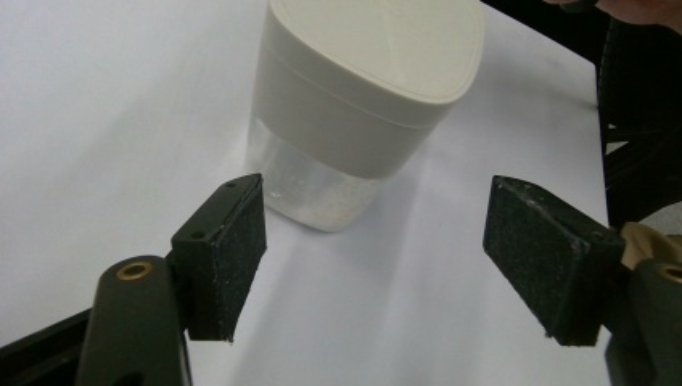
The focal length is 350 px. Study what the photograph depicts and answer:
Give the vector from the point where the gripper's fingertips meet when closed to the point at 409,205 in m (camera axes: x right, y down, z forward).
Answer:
(0.034, 0.006, 0.115)

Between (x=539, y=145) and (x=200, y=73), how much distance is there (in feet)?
0.884

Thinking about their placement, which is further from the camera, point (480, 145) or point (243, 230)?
point (480, 145)

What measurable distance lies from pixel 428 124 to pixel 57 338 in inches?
4.32

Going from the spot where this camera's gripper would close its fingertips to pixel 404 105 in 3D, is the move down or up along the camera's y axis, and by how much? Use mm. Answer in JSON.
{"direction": "up", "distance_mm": 30}

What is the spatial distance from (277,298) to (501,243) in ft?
0.385

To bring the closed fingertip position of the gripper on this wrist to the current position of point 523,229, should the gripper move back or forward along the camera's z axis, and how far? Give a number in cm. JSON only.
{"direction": "back", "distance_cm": 2.4}

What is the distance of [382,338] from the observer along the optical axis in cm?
18.3

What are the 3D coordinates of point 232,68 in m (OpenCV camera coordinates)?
(-0.074, -0.085, 0.236)

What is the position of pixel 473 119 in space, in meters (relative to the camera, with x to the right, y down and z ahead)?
(0.107, -0.059, 0.282)

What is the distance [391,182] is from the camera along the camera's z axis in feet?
0.758

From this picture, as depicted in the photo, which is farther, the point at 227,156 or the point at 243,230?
the point at 227,156

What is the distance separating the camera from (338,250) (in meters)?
0.198

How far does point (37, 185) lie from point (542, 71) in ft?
1.325

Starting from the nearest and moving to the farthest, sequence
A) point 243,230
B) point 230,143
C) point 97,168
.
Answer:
point 243,230 → point 97,168 → point 230,143

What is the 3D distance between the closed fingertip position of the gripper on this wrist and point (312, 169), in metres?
0.040

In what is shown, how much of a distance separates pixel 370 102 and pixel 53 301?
0.518 ft

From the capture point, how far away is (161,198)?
7.19 inches

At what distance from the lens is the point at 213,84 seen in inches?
8.87

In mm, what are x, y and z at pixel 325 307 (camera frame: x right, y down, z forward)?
(-8, 60, 182)

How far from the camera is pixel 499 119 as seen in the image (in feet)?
0.955

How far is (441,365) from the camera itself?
186mm

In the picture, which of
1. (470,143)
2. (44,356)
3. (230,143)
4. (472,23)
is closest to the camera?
(44,356)

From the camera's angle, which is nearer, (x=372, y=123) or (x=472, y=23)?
(x=372, y=123)

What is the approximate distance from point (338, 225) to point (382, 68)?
103mm

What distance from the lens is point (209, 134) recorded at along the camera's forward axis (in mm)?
208

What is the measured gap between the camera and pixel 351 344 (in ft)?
0.582
